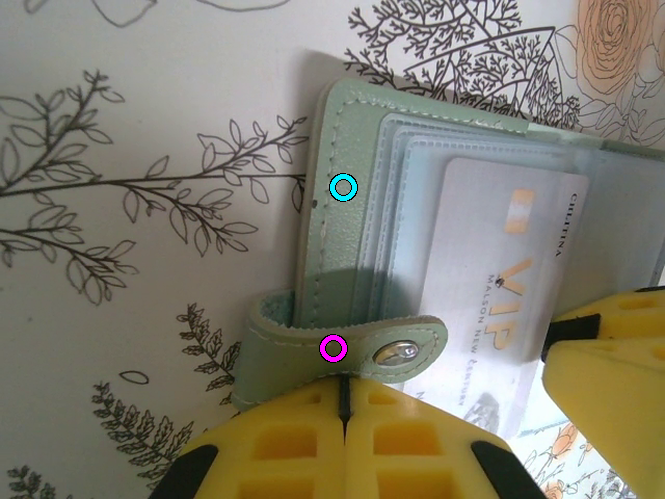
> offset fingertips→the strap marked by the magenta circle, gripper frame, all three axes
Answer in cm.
left 0.2 cm, up 2.1 cm and back 0.8 cm
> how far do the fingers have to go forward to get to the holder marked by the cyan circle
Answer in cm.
0.6 cm
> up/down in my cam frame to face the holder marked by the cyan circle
up
